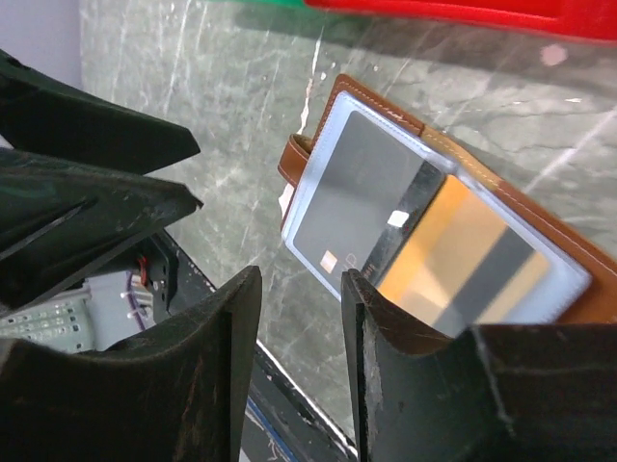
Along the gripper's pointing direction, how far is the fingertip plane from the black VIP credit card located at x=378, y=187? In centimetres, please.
Roughly 4.3 centimetres ahead of the tips.
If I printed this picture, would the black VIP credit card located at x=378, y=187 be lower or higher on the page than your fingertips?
The black VIP credit card located at x=378, y=187 is higher in the picture.
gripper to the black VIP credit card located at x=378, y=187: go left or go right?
Right, judging by the image.
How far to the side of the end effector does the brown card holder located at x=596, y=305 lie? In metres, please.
It comes to 0.093 metres to the right.
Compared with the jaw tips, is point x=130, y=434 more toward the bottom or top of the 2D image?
Point x=130, y=434 is closer to the bottom edge than the jaw tips.
